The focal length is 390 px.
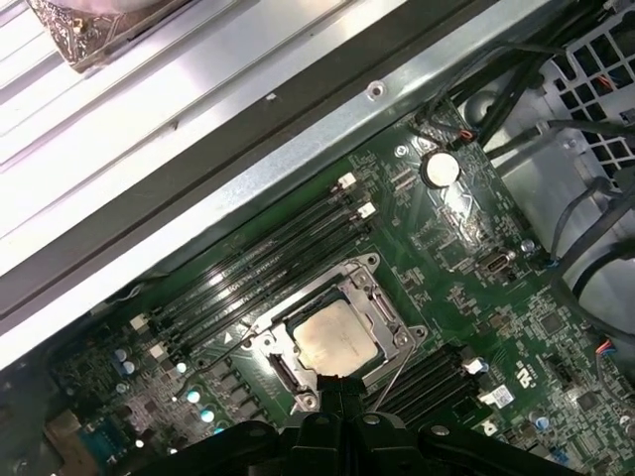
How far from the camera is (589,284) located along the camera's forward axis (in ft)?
0.873

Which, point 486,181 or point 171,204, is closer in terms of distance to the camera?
point 171,204

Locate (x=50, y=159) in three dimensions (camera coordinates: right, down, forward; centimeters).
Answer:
(-18.2, -5.7, 26.5)

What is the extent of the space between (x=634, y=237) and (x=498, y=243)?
99 mm

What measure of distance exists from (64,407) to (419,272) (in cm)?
22.9

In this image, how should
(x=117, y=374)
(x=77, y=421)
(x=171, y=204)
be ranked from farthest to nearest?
(x=117, y=374)
(x=77, y=421)
(x=171, y=204)

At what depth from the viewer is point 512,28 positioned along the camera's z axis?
9.9 centimetres

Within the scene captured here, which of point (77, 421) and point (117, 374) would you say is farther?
point (117, 374)

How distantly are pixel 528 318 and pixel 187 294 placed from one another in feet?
0.724

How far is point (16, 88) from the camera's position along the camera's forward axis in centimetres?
26.4

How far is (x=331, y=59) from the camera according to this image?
9.4 centimetres

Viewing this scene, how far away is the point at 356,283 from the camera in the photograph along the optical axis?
24.5 centimetres

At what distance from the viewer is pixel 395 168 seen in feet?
0.809

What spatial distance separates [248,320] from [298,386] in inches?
2.06

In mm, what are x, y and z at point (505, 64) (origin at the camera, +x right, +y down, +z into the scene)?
(125, -118, 258)

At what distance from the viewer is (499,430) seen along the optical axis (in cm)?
25.8

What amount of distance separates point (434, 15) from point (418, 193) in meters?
0.159

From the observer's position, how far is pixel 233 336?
250mm

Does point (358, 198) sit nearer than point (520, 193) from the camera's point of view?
Yes

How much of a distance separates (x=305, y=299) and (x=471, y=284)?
0.353ft

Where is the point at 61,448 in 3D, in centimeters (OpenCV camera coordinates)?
(-14.8, 11.9, 22.4)

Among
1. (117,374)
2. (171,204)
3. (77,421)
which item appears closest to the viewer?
(171,204)

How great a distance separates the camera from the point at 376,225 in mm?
241
